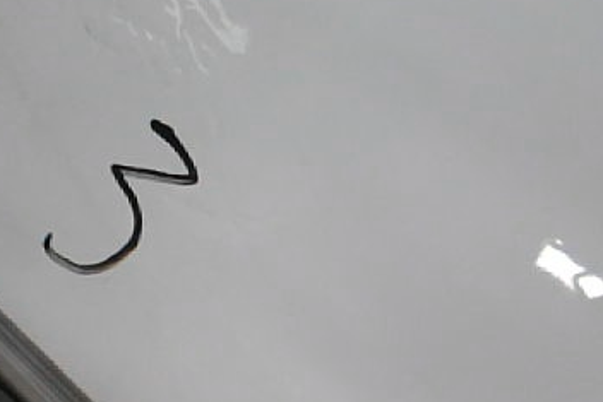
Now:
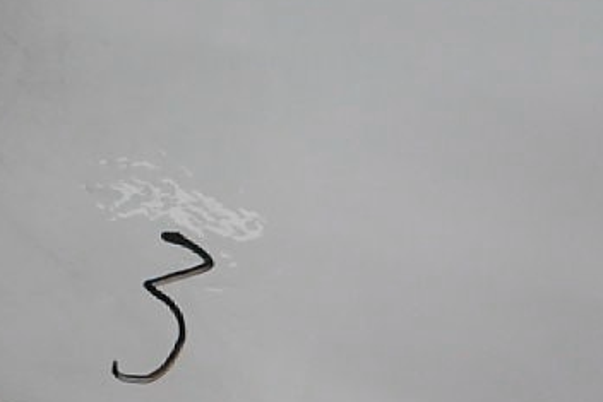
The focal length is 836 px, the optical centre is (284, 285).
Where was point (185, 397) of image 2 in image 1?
[113, 306]
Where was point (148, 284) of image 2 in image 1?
[116, 169]
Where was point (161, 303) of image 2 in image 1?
[123, 196]
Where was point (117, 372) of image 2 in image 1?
[49, 247]
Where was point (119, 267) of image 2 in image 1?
[90, 135]
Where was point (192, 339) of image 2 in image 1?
[143, 249]
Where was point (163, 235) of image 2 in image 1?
[153, 122]
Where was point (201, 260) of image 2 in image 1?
[184, 171]
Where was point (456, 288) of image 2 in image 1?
[448, 331]
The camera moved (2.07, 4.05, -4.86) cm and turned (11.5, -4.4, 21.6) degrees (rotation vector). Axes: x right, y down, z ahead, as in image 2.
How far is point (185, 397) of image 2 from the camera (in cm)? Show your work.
Same point in image 1: (113, 306)
Lens distortion: small
With the camera's turn undone = (113, 306) rotated by (-11.5, 4.4, -21.6) degrees = (225, 523)
Parallax in y = 523 - 397 = 126 px
Pixels from centre = 523 - 285 = 238 px
Depth = (focal length * move down - pixels from centre * move ahead) / parallax = (836 * 4.05 - 238 * (-4.86)) / 126 = (3385.8 - (-1156.68)) / 126 = 4542.48 / 126 = 36.1 cm
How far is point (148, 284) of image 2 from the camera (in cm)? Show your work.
Same point in image 1: (116, 169)
Lens distortion: small
With the camera's turn undone = (116, 169) rotated by (-11.5, 4.4, -21.6) degrees = (181, 391)
Parallax in y = 391 - 284 = 107 px
Pixels from centre = 391 - 285 = 106 px
Depth = (focal length * move down - pixels from centre * move ahead) / parallax = (836 * 4.05 - 106 * (-4.86)) / 107 = (3385.8 - (-515.16)) / 107 = 3900.96 / 107 = 36.5 cm
